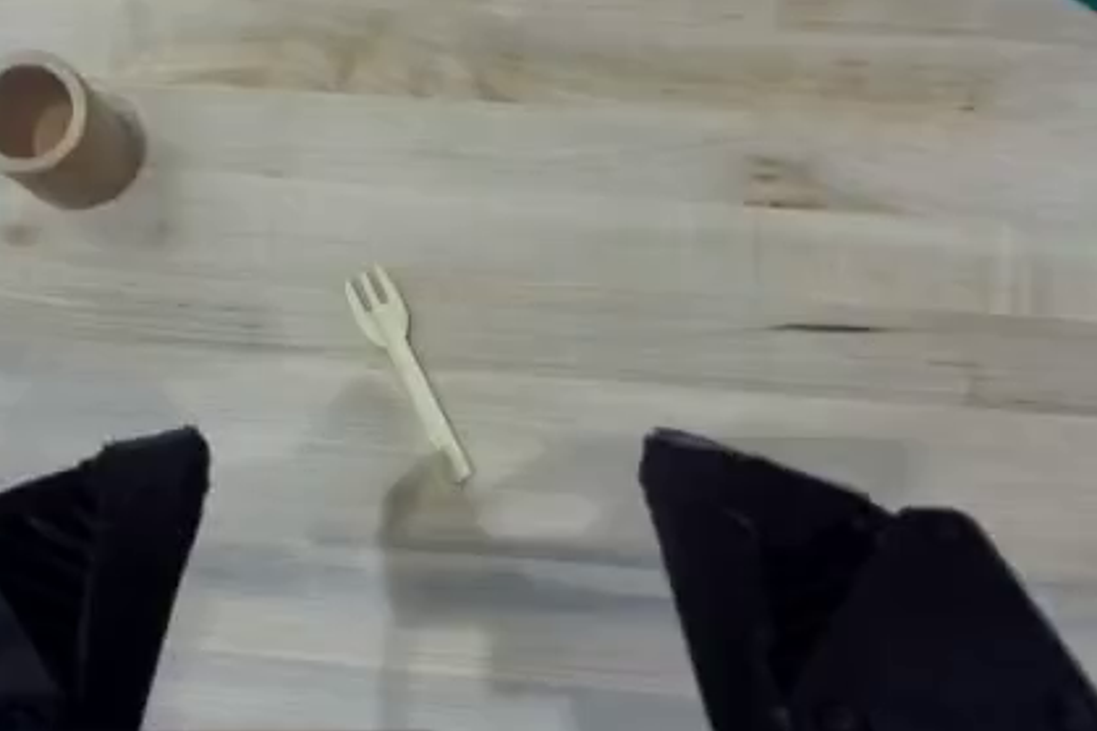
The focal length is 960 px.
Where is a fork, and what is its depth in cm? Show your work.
Pixel: (409, 375)
Edges: (364, 273), (452, 480)
Size in pixels = √((452 - 364)² + (480 - 273)²) = 225 px
Real size ≈ 11.1 cm
Distance from the camera = focal length × real size / size in pixels = 960 × 11.1 / 225 = 47.4 cm
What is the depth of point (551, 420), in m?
0.46
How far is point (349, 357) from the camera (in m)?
0.47
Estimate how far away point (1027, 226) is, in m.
0.46
